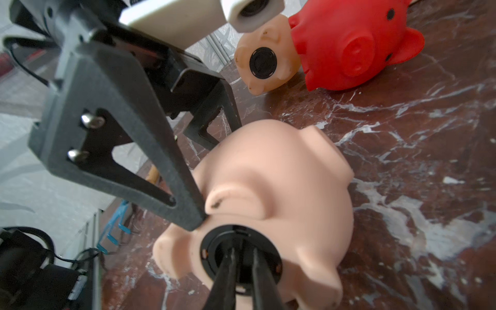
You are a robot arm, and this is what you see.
**Width across the black stopper at (262, 62), please. Use a full sentence.**
For the black stopper at (262, 62), the width is 4.5 centimetres.

**If you measured straight from the black plug at (209, 249) to the black stopper at (262, 62) with a ruler, what would you get? Use a full sentence.**
The black stopper at (262, 62) lies at a distance from the black plug at (209, 249) of about 27.0 centimetres.

**How far does the camera sit from the black plug at (209, 249)? Use a full sentence.**
The distance between the lens and the black plug at (209, 249) is 9.4 centimetres.

**Report the depth value at the red piggy bank at (349, 45). Use a full sentence.**
As far as I can tell, the red piggy bank at (349, 45) is 16.0 centimetres from the camera.

